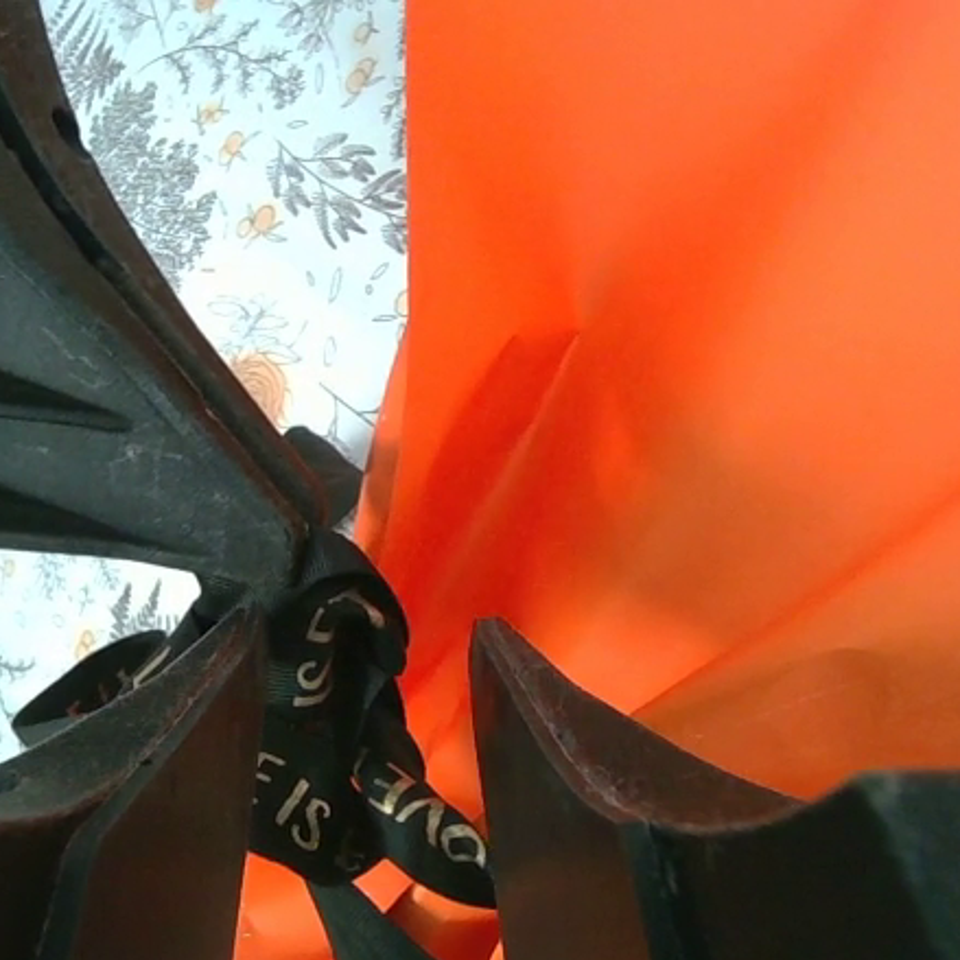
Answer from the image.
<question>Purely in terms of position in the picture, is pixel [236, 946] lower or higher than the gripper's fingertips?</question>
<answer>Lower.</answer>
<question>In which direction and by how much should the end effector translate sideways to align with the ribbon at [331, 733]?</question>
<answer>Left: 0.7cm.</answer>
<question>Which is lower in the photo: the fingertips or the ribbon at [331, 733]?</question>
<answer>The ribbon at [331, 733].</answer>
